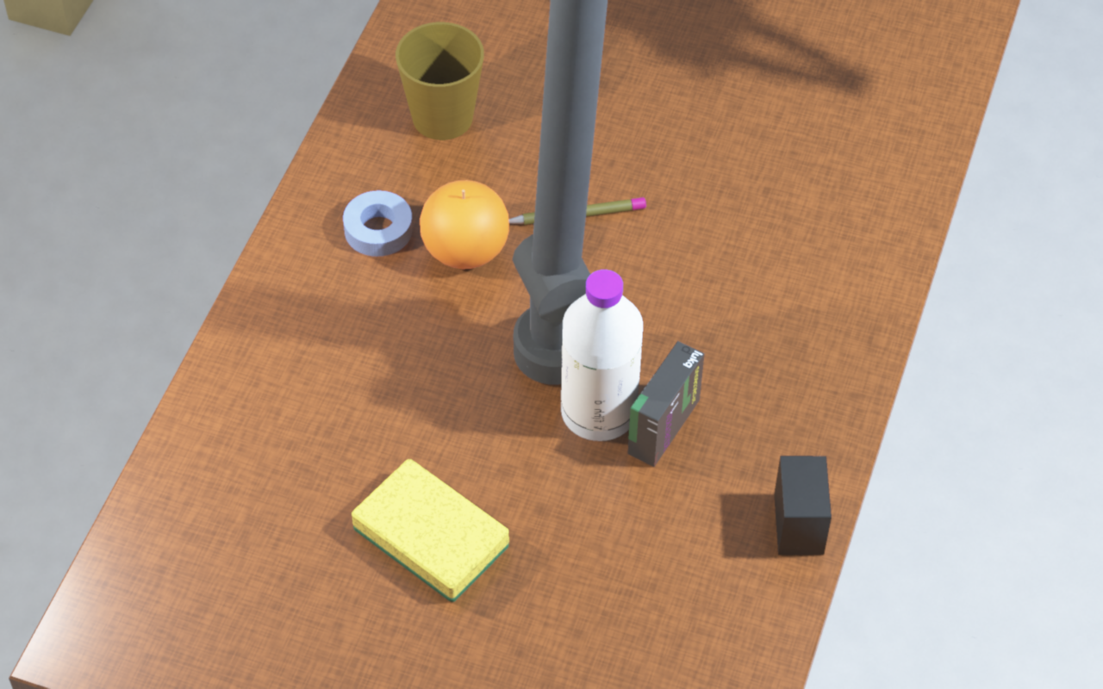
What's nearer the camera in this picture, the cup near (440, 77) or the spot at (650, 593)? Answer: The spot at (650, 593)
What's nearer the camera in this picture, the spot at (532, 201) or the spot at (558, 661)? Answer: The spot at (558, 661)
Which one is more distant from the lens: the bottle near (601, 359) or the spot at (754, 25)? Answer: The spot at (754, 25)
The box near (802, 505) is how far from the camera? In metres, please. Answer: 1.89 m
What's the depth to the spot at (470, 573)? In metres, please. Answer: 1.90 m
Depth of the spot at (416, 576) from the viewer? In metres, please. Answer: 1.92 m
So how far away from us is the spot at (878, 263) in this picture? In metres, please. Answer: 2.12 m
